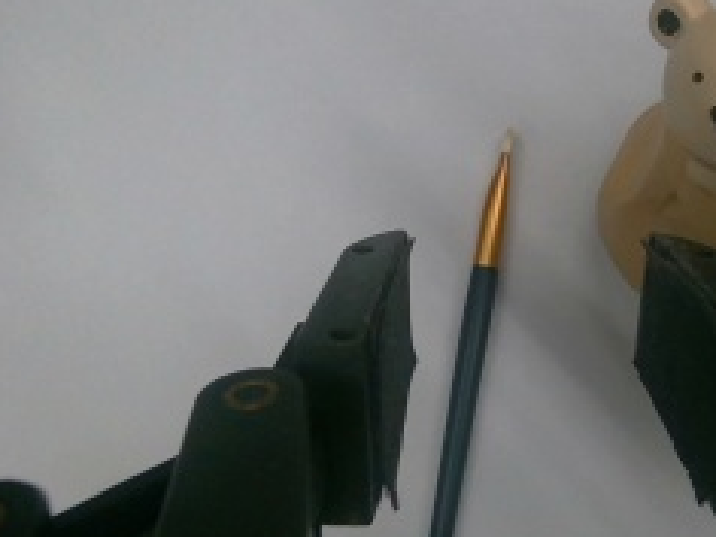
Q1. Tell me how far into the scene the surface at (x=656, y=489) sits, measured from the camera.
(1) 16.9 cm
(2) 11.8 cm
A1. (1) 16.9 cm

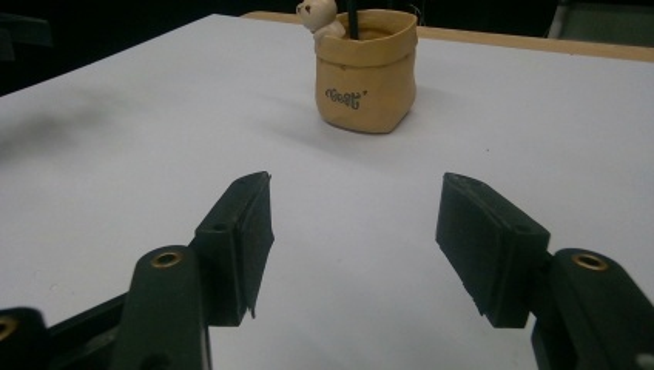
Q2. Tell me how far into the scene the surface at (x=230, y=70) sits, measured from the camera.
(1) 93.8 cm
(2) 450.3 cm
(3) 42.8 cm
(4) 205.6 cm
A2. (3) 42.8 cm

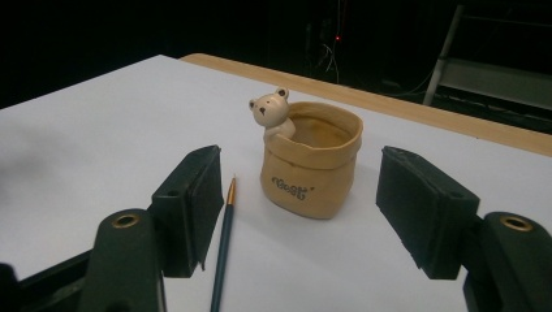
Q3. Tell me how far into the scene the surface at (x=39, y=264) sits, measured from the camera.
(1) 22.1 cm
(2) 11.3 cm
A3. (1) 22.1 cm

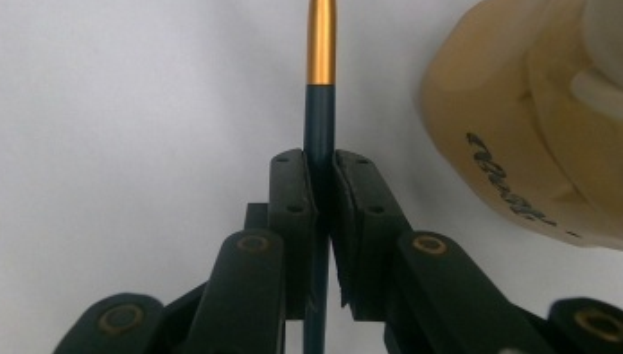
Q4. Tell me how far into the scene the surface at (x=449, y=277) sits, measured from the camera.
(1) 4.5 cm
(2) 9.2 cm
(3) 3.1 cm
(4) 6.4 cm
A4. (4) 6.4 cm

